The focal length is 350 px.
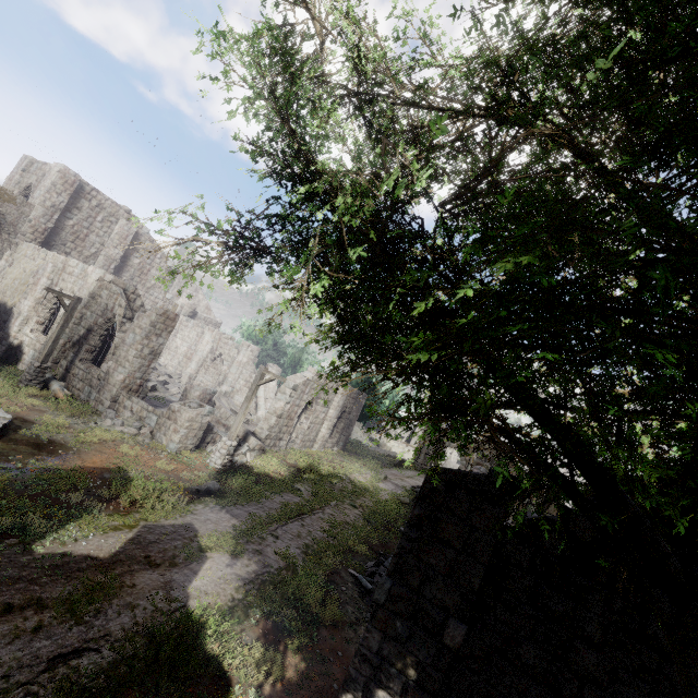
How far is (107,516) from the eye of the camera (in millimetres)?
8625

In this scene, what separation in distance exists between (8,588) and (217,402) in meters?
16.2

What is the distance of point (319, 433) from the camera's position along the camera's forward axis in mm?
27797

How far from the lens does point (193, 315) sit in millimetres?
38156

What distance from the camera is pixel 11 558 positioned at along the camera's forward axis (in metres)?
6.35

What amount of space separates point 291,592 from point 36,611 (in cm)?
507

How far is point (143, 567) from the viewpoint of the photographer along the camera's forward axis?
749cm

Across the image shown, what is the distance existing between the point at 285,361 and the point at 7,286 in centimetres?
2261

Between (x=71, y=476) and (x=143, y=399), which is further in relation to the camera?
(x=143, y=399)

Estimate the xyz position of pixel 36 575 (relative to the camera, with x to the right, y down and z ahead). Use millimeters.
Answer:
(-5592, 4050, 6246)

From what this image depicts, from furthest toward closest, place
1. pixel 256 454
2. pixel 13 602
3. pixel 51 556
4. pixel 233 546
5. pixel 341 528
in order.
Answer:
1. pixel 256 454
2. pixel 341 528
3. pixel 233 546
4. pixel 51 556
5. pixel 13 602

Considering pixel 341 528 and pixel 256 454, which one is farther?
pixel 256 454

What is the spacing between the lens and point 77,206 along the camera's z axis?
26.0 m

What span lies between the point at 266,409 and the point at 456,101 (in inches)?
1106

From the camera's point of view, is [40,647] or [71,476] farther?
[71,476]

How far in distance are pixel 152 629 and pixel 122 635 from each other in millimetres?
446

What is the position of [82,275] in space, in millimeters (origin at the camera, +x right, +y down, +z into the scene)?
(-15639, -4318, 20469)

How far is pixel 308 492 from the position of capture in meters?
16.7

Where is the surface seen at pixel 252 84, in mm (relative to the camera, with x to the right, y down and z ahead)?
(-1007, -2760, 3643)

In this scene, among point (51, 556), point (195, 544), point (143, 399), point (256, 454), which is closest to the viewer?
point (51, 556)

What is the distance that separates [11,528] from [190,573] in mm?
3634

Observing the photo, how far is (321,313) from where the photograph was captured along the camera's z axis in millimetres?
4480

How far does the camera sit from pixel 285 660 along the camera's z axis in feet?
22.2
